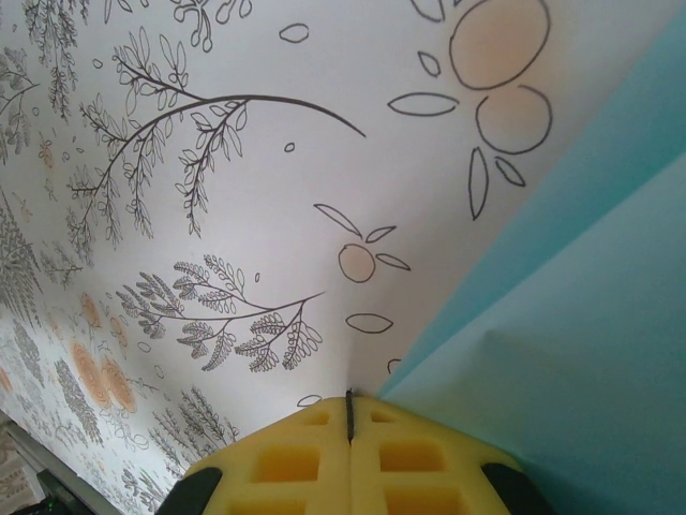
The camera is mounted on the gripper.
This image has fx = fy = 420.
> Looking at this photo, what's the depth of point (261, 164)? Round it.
9 centimetres
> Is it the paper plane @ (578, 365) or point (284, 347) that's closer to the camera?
The paper plane @ (578, 365)
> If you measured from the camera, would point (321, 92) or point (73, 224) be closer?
Point (321, 92)
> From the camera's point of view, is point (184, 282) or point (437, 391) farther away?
Point (184, 282)
